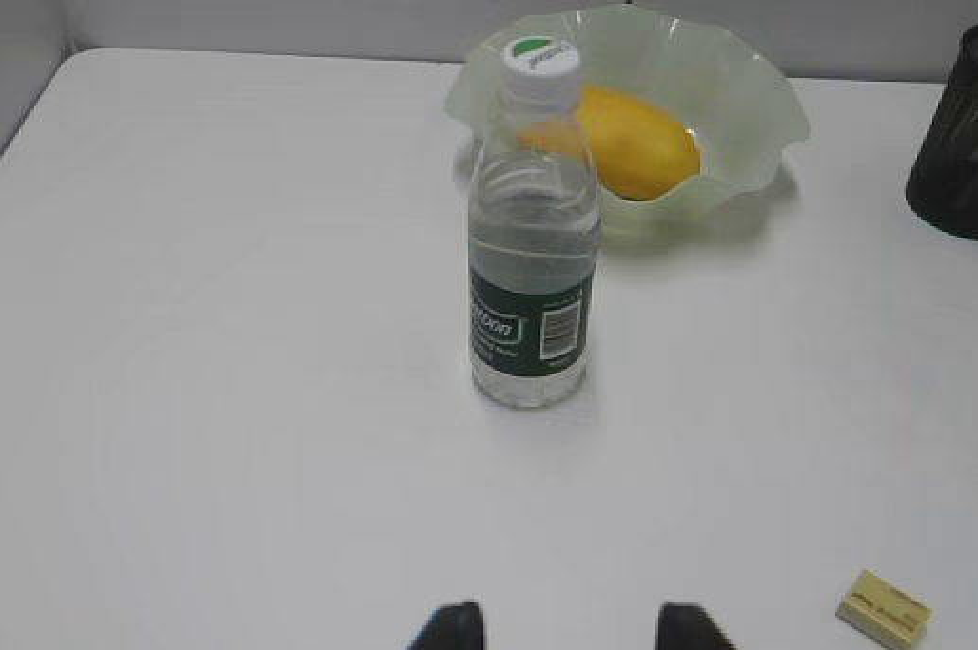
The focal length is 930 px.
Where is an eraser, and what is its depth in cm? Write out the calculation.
Pixel: (883, 612)
Endpoints: (870, 638), (900, 591)
Size in pixels = √((900 − 870)² + (638 − 591)²) = 56 px
True size ≈ 2.4 cm
Distance = focal length × true size ÷ size in pixels = 930 × 2.4 ÷ 56 = 39.9 cm
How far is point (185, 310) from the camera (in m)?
0.504
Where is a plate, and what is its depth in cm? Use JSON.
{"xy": [756, 133], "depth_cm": 60.4}
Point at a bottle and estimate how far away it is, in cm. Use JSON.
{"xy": [533, 267], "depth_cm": 40.1}
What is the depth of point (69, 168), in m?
0.585
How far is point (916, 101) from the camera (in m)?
0.695
